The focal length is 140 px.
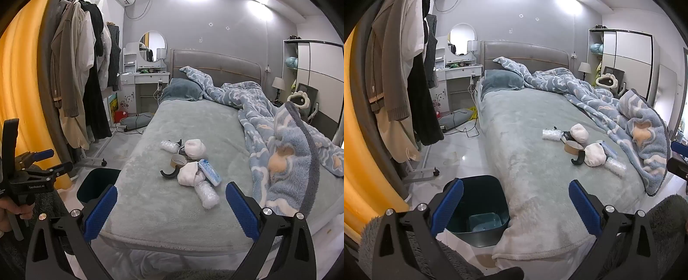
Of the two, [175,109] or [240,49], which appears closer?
[175,109]

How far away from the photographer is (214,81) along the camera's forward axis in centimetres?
174.3

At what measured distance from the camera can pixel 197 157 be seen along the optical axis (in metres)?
0.382

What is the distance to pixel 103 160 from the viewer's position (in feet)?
3.255

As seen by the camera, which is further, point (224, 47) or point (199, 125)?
point (224, 47)

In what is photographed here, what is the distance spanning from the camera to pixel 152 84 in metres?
1.883

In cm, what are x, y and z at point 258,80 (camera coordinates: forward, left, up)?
(168.9, -138.6, 97.4)

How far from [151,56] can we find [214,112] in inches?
60.67

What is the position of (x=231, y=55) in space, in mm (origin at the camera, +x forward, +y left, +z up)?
(1695, -943, 1359)

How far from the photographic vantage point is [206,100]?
1215 millimetres

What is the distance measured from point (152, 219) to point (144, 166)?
0.582 feet

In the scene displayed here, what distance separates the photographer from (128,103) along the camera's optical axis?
186.6 centimetres

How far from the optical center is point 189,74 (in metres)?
1.448

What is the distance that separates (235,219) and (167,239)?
0.477 feet

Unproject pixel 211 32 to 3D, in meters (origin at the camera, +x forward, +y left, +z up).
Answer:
(1.561, -0.615, 1.701)

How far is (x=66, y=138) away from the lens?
749 mm

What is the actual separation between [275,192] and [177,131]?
46.0 cm

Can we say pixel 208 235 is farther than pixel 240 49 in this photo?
No

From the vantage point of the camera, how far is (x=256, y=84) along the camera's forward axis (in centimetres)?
146.5

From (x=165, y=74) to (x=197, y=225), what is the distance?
1.804 meters

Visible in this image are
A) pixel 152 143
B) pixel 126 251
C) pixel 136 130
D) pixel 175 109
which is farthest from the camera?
pixel 136 130

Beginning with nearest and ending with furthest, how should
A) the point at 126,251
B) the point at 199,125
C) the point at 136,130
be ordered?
the point at 126,251 → the point at 199,125 → the point at 136,130

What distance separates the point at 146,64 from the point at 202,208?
2103mm
